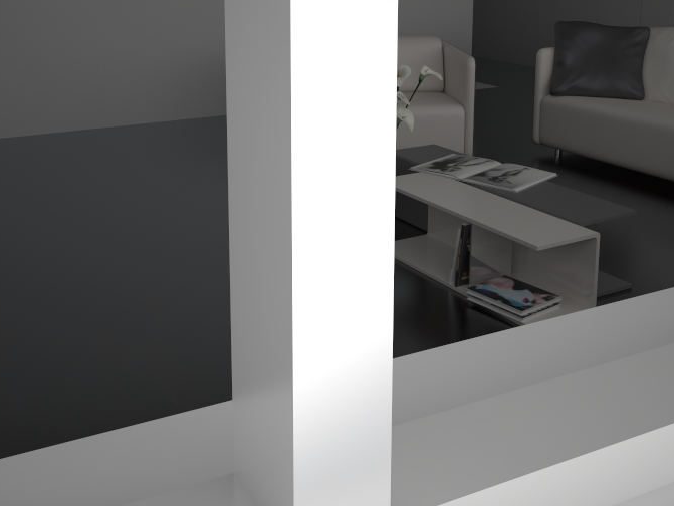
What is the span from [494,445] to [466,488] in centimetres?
7

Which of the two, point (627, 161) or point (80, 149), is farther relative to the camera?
point (80, 149)

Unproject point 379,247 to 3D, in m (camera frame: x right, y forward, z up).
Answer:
(0.03, 0.63, 0.00)

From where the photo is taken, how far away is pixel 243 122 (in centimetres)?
63

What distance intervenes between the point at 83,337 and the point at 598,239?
1.83 m

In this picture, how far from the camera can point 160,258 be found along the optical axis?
12.5 ft

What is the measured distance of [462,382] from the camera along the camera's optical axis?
1.04 m

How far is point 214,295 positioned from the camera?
346 cm

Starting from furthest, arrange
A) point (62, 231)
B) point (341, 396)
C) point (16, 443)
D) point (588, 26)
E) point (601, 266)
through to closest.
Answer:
point (588, 26), point (62, 231), point (601, 266), point (16, 443), point (341, 396)

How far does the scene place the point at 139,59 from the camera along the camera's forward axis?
620cm

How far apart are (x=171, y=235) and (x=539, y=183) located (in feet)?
5.46

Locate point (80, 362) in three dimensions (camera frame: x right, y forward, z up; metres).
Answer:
(-0.83, 2.94, -0.35)

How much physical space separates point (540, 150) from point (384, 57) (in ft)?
17.3

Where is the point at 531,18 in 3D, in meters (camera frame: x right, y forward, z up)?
(2.00, 8.90, 2.38)

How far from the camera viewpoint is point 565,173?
516 cm

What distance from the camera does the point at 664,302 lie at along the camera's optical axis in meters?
1.25

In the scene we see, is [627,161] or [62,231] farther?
[627,161]

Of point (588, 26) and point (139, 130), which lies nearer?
point (588, 26)

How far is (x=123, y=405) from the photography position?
2.70m

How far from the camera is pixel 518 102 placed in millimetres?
7189

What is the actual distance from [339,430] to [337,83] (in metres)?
0.25

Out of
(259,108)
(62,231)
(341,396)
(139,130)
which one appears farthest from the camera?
(139,130)

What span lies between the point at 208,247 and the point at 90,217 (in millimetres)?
755
